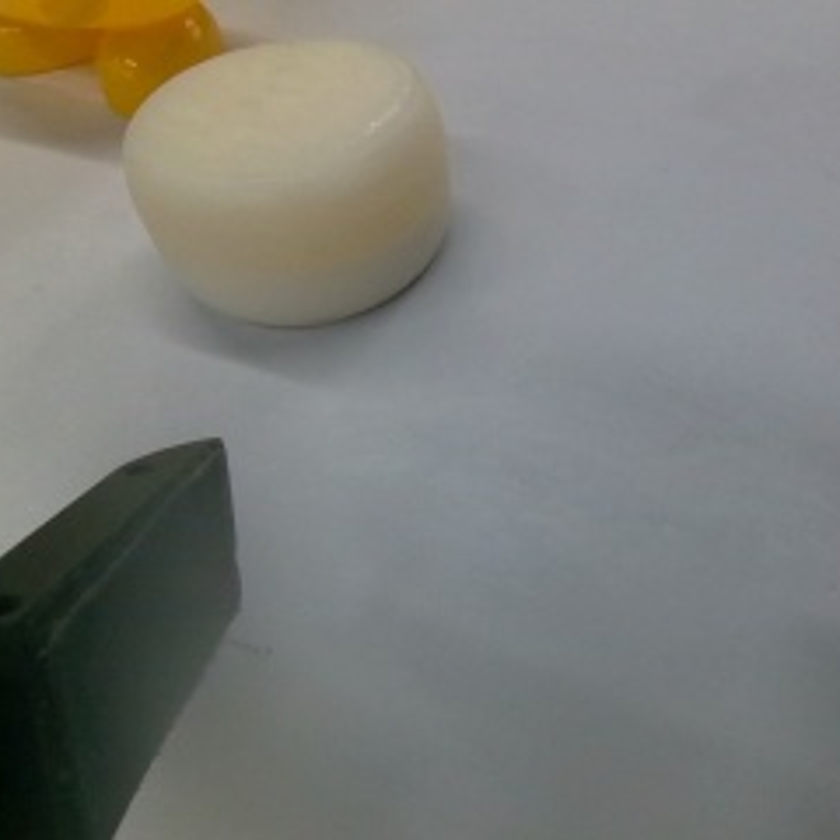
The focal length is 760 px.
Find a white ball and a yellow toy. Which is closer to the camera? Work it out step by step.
White ball: pixel (285, 145), depth ~ 14.3 cm
Yellow toy: pixel (141, 40), depth ~ 21.5 cm
Compare the depths: 14.3 < 21.5
Closer: white ball
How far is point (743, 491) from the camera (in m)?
0.14
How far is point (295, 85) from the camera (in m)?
0.15
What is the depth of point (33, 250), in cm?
19.0
